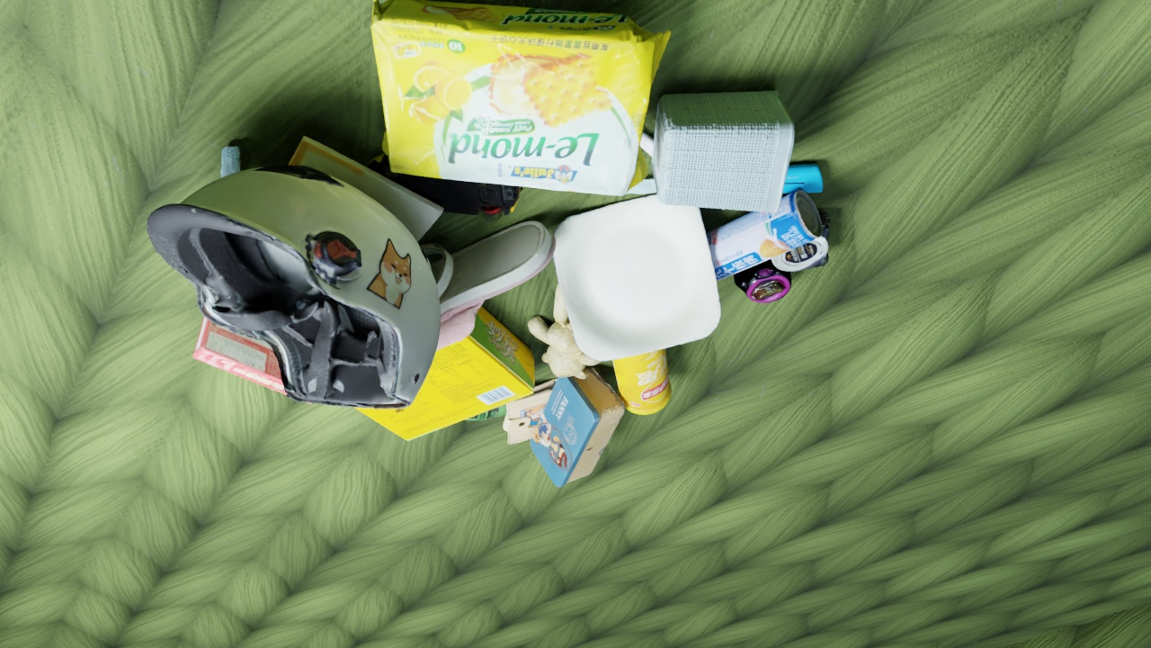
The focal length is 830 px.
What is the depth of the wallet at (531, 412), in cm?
115.3
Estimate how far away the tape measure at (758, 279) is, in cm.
95.3
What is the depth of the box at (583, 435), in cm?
111.7
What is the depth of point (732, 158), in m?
0.71
